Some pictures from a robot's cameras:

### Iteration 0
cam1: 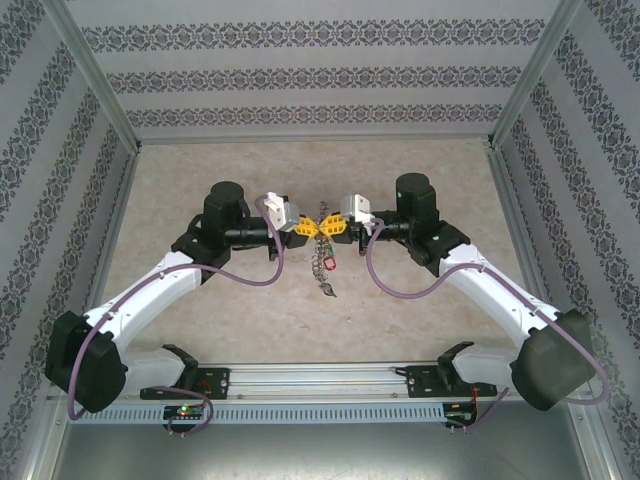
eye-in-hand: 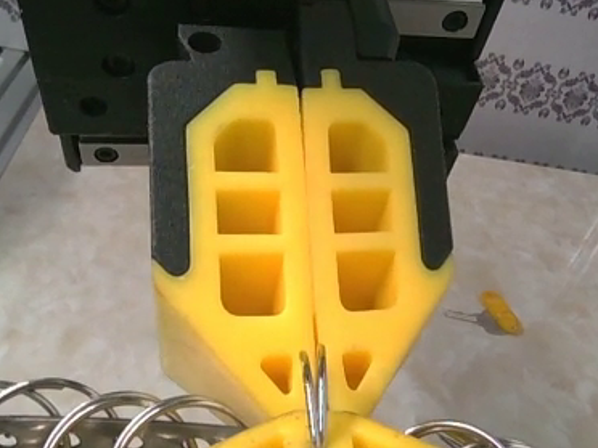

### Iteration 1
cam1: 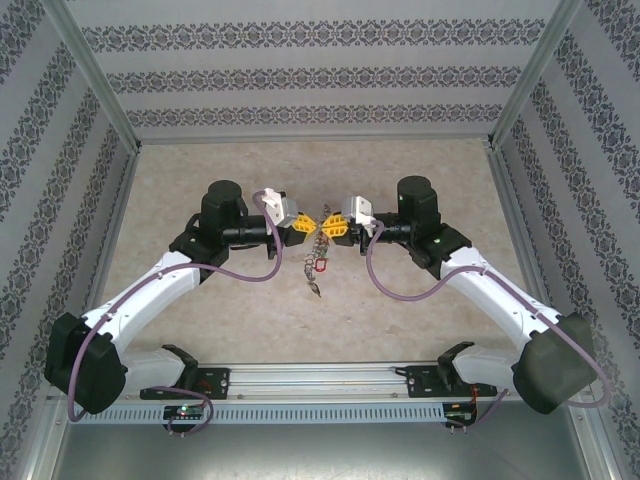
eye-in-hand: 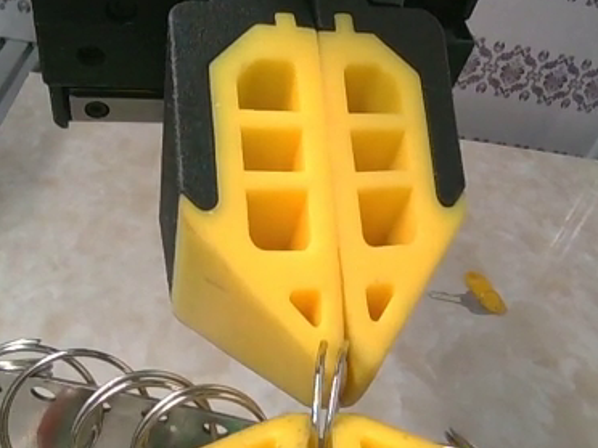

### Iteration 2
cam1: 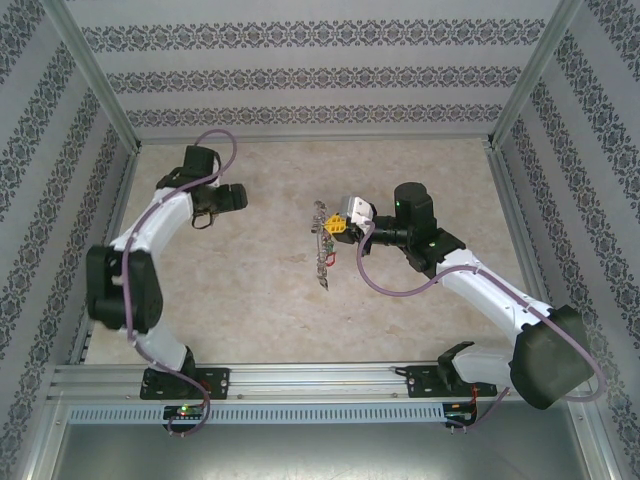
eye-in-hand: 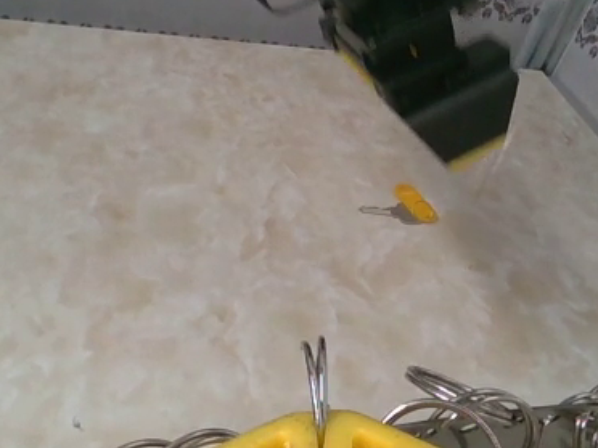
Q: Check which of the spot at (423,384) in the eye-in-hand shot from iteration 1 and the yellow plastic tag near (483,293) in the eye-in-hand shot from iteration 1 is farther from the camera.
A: The yellow plastic tag near (483,293) in the eye-in-hand shot from iteration 1.
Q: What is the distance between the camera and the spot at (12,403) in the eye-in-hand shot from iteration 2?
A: 34.2 centimeters.
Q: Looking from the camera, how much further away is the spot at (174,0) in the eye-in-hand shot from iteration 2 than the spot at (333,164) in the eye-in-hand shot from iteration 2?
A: 14.7 centimeters.
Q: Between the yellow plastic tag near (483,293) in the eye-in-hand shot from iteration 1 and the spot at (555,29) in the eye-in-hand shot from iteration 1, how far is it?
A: 37.8 centimeters.
